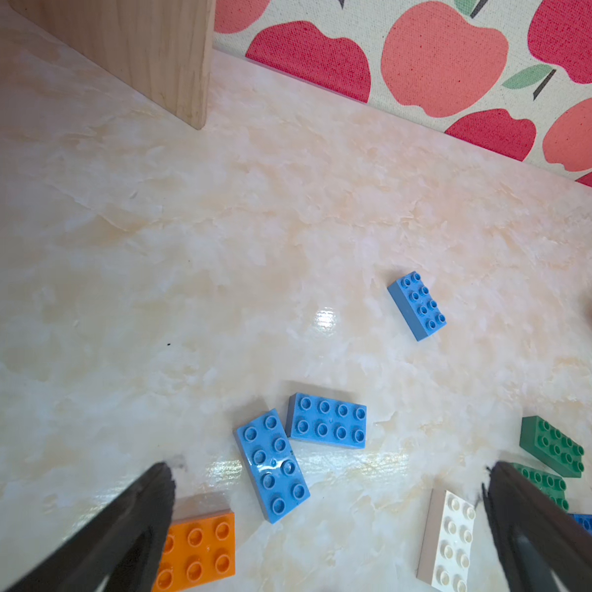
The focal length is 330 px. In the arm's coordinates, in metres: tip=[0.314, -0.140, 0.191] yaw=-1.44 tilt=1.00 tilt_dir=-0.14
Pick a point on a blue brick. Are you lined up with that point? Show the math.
Blue brick: at (281, 488)
Spot straight below the gripper: (238, 474)
Offset right in the picture ≈ 0.028 m
Offset up in the picture ≈ -0.008 m
Picture right, in the arm's axes = (cos(yaw), sin(yaw)) = (cos(-1.44), sin(-1.44)) = (0.130, -0.991)
Picture up, in the arm's axes = (-sin(yaw), cos(yaw)) = (0.991, 0.130)
Move = offset right × picture right + offset up × picture up = 0.028 × (0.130, -0.991) + (-0.008) × (0.991, 0.130) = (-0.004, -0.029) m
New position = tip + move = (0.314, -0.140) + (-0.004, -0.029) = (0.310, -0.169) m
Length of the move = √((-0.004)² + (-0.029)²) = 0.029 m
Lined up (within 0.02 m)? 0.029 ≥ 0.02, so no
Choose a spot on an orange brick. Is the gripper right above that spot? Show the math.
Orange brick: at (199, 541)
Spot straight below the gripper: (238, 474)
Offset right in the picture ≈ -0.023 m
Offset up in the picture ≈ -0.034 m
Picture right, in the arm's axes = (cos(yaw), sin(yaw)) = (cos(-1.44), sin(-1.44)) = (0.130, -0.991)
Picture up, in the arm's axes = (-sin(yaw), cos(yaw)) = (0.991, 0.130)
Move = offset right × picture right + offset up × picture up = -0.023 × (0.130, -0.991) + (-0.034) × (0.991, 0.130) = (-0.037, 0.018) m
New position = tip + move = (0.314, -0.140) + (-0.037, 0.018) = (0.277, -0.122) m
Length of the move = √((-0.037)² + 0.018²) = 0.041 m
Lined up (within 0.02 m)? 0.041 ≥ 0.02, so no
